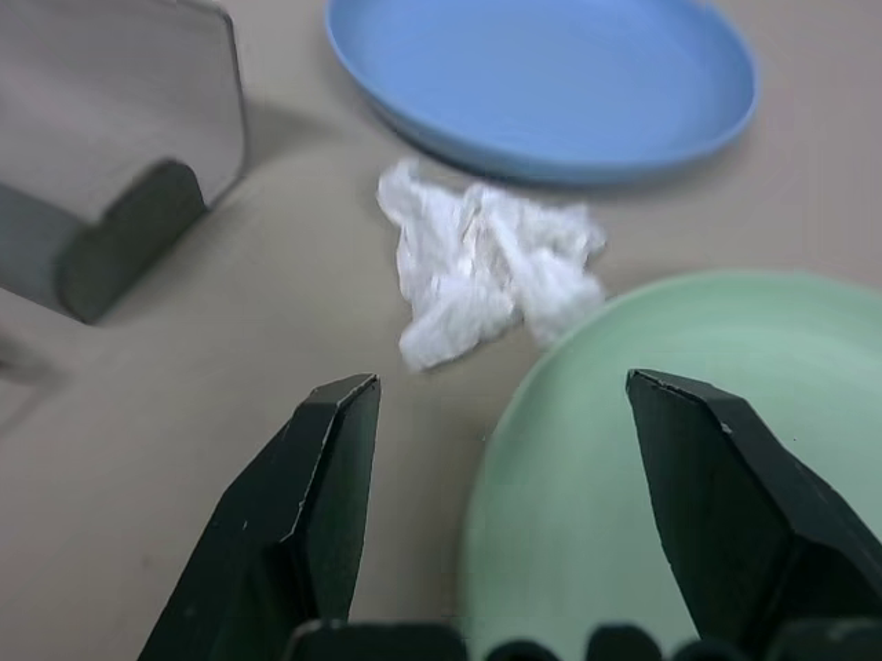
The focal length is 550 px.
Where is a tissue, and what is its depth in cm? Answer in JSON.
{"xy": [491, 260], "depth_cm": 16.5}
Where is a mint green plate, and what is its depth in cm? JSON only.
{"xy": [561, 547], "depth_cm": 12.2}
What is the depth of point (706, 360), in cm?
16.1
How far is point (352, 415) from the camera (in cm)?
8.1
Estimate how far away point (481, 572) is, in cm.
11.5
